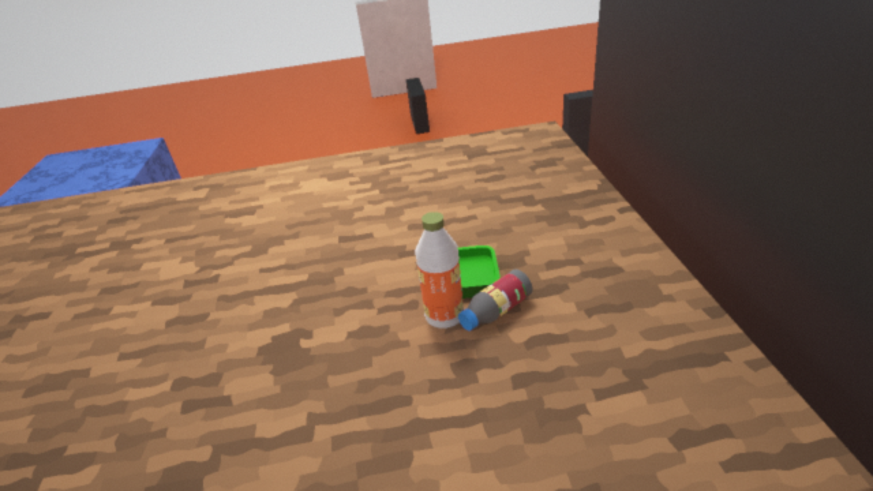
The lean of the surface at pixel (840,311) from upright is 0°.
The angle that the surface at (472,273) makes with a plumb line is 90°.
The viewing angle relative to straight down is 54°.
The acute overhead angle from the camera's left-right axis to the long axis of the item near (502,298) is 40°.
